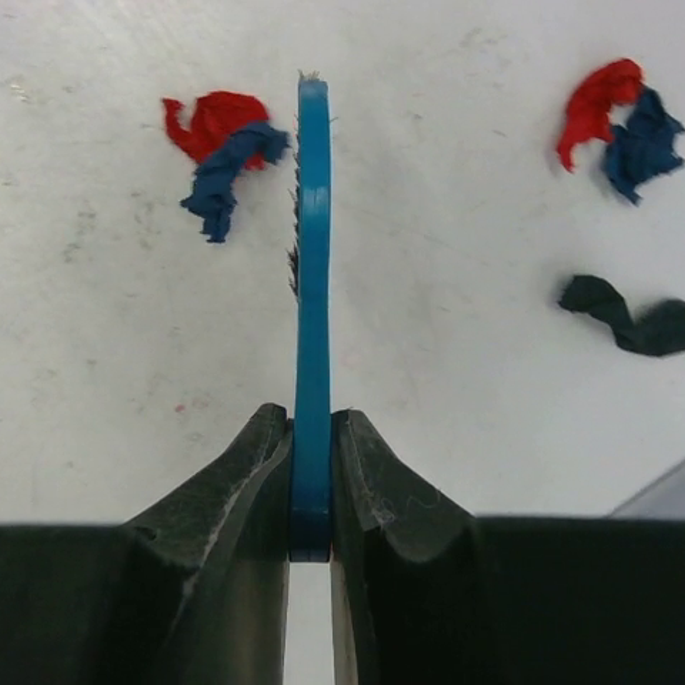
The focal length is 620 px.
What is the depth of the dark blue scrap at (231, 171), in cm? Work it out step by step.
Physical size ~ 5.5 cm
Edges: (201, 217), (265, 123)
Size in the image = sqrt((265 - 201)**2 + (217 - 123)**2) = 114 px
Distance from the camera = focal length * physical size / size in the image = 620 * 5.5 / 114 = 29.9 cm
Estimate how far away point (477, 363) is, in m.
0.386
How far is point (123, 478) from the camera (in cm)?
35.1
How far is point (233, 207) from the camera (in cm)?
31.5
